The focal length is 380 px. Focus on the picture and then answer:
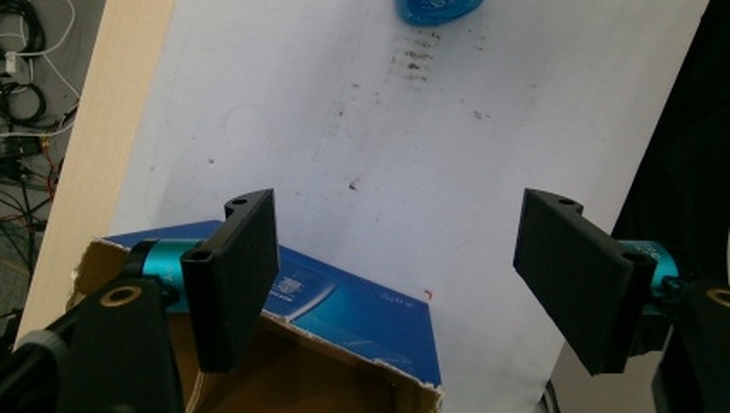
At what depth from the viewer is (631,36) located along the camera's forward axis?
1.159 feet

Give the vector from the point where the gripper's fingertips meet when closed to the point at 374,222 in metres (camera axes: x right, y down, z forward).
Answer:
(0.000, 0.009, 0.274)

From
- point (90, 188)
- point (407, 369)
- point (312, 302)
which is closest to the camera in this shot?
point (407, 369)

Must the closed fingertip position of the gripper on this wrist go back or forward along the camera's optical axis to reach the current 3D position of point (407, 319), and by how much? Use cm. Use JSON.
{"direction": "forward", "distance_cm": 20.7}

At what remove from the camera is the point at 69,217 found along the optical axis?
1.443 feet

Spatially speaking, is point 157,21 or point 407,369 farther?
point 157,21

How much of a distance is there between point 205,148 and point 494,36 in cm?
31.8

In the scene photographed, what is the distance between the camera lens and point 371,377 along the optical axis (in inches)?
15.58

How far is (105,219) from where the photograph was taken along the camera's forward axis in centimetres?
43.4

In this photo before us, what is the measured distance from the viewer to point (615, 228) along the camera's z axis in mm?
370

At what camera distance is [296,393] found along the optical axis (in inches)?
14.16

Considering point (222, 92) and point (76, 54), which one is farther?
point (76, 54)

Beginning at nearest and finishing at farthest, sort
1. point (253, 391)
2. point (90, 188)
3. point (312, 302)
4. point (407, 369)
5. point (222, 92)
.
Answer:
point (407, 369)
point (312, 302)
point (253, 391)
point (222, 92)
point (90, 188)

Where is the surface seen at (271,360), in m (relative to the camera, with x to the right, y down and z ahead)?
(-0.097, 0.159, 0.384)

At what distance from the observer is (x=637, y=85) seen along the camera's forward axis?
35.5 centimetres

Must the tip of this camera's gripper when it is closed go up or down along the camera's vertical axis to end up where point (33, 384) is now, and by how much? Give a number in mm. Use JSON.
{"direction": "down", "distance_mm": 21}

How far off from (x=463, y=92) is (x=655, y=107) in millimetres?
181

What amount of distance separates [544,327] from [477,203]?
0.472 feet

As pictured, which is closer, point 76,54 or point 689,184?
point 689,184

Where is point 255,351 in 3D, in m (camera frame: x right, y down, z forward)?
(-0.114, 0.151, 0.387)

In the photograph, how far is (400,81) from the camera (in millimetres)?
376

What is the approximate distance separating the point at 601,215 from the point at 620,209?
19mm

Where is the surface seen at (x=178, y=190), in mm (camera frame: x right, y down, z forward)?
(-205, -18, 407)

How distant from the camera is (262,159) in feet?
1.295

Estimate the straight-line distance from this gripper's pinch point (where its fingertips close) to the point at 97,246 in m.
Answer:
0.231

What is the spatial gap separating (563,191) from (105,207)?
504 mm

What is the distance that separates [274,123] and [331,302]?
199 mm
